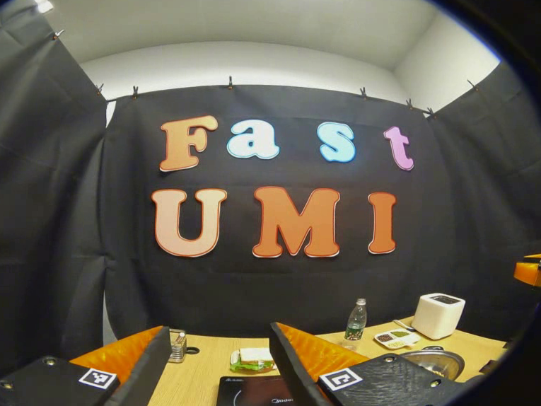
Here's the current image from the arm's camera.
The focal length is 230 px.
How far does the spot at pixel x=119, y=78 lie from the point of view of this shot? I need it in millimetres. Around 1369 millimetres.
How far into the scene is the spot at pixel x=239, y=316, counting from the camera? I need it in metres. Around 0.852 metres.
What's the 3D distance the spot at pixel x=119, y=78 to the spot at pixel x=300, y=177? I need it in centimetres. Around 182.2 centimetres.
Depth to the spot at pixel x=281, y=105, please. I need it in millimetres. Around 1183 millimetres.
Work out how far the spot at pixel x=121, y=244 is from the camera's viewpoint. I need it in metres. Around 0.884 metres.
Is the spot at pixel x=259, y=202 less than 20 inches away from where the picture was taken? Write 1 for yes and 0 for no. 0
